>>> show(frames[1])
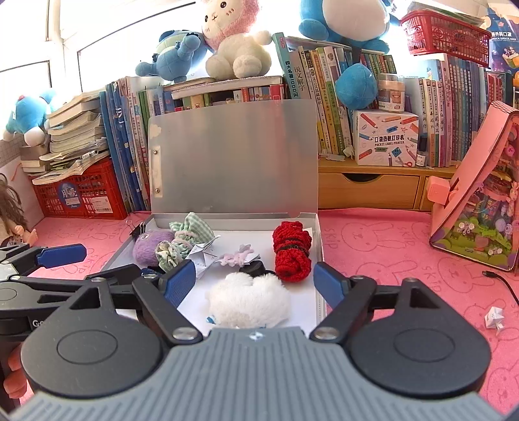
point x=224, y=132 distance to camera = 39.7 cm
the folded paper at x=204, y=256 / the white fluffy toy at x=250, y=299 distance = 10.7 cm
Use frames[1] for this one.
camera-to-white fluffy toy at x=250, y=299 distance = 22.7 cm
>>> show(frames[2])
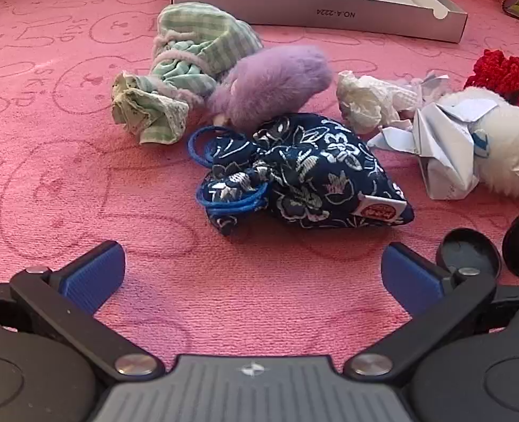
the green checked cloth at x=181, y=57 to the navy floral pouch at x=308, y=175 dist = 9.9 cm
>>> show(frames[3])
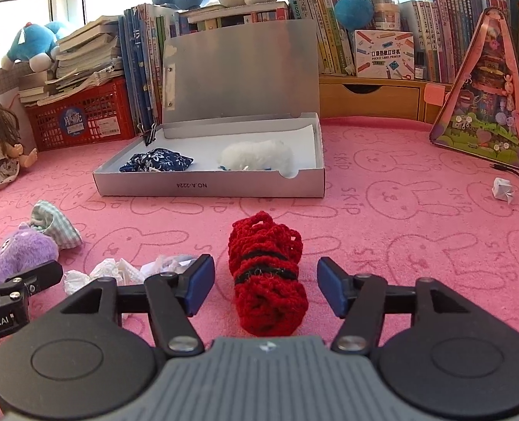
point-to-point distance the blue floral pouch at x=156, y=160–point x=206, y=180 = 9.0 cm
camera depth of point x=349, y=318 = 6.9 cm
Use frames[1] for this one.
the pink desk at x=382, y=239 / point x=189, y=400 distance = 38.1 cm
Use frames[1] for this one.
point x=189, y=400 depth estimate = 3.3 cm
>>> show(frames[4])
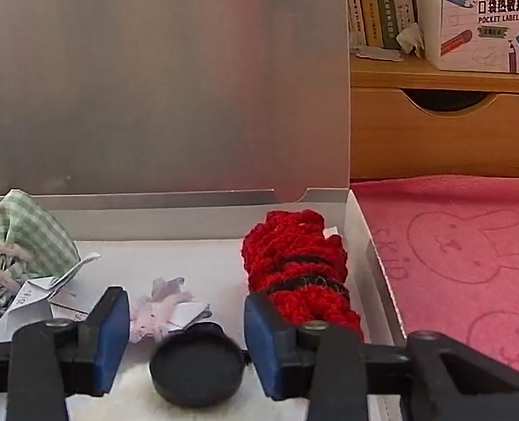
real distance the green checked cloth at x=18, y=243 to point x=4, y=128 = 12.3 cm
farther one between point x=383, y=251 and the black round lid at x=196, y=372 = point x=383, y=251
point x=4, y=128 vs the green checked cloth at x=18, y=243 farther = point x=4, y=128
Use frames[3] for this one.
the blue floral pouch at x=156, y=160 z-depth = 35.0 cm
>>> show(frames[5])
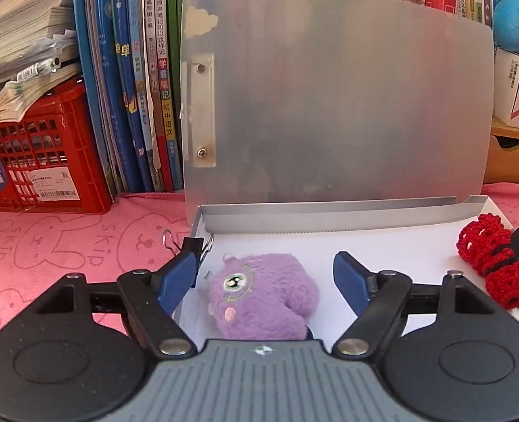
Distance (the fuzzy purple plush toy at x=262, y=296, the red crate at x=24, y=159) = 29.1 cm
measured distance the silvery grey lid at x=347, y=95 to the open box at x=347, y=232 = 12.3 cm
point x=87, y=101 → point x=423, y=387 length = 29.5 cm
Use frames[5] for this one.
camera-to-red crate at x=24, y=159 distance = 25.4 cm
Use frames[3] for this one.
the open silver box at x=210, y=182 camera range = 31.1 cm
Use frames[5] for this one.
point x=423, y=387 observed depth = 4.5 cm
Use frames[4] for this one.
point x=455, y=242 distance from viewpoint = 31.7 cm
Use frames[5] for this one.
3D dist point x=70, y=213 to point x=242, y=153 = 20.6 cm
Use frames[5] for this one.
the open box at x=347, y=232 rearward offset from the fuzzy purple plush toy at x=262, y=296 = 8.5 cm
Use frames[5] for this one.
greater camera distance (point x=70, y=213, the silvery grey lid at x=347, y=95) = point x=70, y=213
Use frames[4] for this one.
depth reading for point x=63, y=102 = 31.4 cm
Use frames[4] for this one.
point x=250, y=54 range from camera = 30.5 cm
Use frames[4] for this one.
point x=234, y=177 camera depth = 32.1 cm
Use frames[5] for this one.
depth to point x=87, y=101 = 23.0 cm
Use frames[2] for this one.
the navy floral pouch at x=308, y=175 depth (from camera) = 15.9 cm
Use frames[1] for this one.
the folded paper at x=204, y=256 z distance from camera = 31.0 cm
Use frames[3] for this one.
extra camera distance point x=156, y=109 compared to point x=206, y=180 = 25.8 cm
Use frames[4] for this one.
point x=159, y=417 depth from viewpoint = 20.0 cm
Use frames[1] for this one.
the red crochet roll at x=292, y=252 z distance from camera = 28.5 cm
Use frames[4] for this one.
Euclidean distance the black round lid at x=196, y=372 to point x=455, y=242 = 19.6 cm
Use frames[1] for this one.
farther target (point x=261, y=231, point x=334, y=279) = point x=261, y=231
